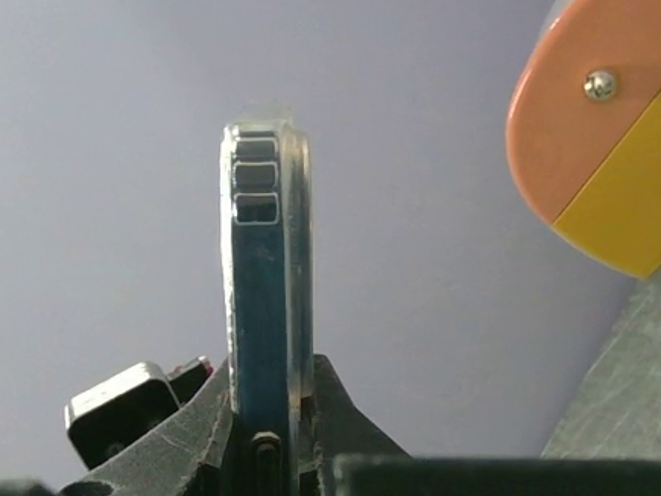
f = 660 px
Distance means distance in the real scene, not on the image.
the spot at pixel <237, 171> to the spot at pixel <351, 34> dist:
73.1 cm
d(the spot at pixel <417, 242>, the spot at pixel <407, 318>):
8.9 cm
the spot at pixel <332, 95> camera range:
79.2 cm
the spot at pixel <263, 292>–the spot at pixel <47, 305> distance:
76.6 cm
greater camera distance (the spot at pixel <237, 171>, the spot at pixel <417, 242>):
the spot at pixel <417, 242>
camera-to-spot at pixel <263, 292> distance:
10.6 cm
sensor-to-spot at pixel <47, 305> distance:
79.2 cm
